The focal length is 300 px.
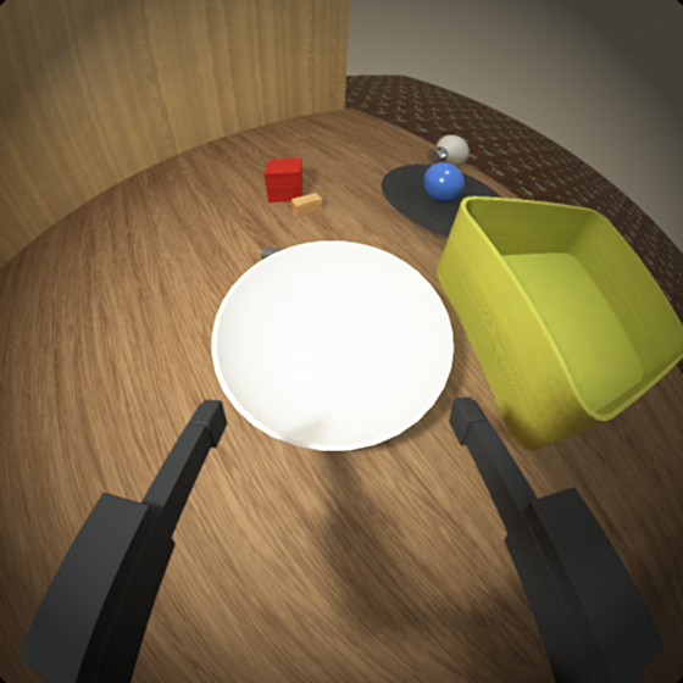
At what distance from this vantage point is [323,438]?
0.606 feet

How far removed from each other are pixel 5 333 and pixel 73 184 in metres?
0.348

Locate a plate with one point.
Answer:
(423, 206)

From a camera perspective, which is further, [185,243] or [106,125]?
[106,125]

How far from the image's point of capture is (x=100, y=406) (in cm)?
21.2

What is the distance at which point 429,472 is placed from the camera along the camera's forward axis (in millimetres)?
202

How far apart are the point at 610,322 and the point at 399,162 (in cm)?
40.9

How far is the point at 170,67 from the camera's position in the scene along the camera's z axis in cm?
33.3

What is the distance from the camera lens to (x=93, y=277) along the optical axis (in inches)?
11.50

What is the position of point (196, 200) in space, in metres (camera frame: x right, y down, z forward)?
(-0.211, -0.206, 0.366)

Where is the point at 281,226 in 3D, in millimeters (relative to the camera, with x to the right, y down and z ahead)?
(-72, -138, 333)

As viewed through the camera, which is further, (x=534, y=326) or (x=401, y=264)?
(x=401, y=264)

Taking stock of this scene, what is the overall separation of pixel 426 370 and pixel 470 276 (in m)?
0.095

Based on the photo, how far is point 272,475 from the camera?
0.198 meters

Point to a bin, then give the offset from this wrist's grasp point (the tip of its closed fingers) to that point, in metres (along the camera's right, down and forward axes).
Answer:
(575,304), offset (0.294, -0.077, 0.169)

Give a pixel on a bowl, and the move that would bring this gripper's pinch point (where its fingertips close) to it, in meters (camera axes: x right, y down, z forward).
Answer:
(332, 345), offset (-0.006, -0.027, 0.127)

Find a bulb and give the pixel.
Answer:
[449,151]

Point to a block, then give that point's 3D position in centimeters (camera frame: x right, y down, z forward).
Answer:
[306, 204], at (-4.2, -16.6, 33.2)

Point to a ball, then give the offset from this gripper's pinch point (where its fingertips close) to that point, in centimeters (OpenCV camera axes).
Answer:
[443,182], offset (13.1, -23.2, 20.4)

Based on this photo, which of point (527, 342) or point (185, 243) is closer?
point (527, 342)

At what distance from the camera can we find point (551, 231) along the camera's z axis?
0.967 ft

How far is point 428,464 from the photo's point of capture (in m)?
0.205

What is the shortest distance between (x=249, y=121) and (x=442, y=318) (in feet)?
2.164
